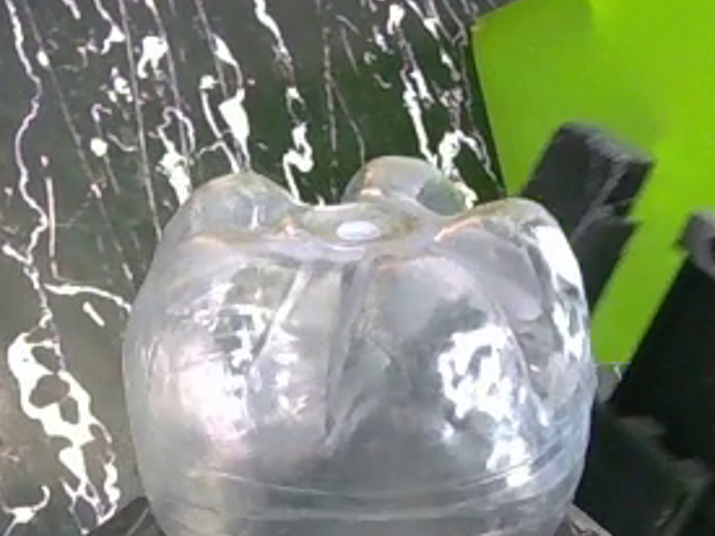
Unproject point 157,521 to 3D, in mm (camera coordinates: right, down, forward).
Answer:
(-25, 32, 125)

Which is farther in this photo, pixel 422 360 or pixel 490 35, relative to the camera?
pixel 490 35

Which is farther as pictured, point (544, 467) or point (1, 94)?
point (1, 94)

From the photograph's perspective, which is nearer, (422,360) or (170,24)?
(422,360)

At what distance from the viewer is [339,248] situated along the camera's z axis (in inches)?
4.46

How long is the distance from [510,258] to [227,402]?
1.42 inches

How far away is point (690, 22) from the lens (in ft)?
1.821

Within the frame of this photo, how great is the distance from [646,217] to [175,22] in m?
0.292

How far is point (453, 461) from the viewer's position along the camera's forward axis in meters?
0.107

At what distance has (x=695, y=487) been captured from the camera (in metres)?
0.193

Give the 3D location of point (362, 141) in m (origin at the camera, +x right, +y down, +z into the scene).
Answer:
(0.003, -0.063, 0.527)

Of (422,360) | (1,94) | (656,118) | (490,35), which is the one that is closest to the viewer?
(422,360)

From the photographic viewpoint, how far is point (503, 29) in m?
0.626

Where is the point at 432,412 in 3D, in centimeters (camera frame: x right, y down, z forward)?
(0.8, 1.5, 10.5)

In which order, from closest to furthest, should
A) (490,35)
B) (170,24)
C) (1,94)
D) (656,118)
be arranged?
(1,94) < (170,24) < (656,118) < (490,35)

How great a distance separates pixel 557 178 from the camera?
0.684 feet

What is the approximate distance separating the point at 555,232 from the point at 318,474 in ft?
0.137

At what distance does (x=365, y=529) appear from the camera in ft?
0.357

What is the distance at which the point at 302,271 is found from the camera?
11.2cm

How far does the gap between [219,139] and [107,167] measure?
6.5 centimetres

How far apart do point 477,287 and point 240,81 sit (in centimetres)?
36.7

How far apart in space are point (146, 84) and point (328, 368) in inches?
13.08

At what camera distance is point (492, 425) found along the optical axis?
0.354 feet
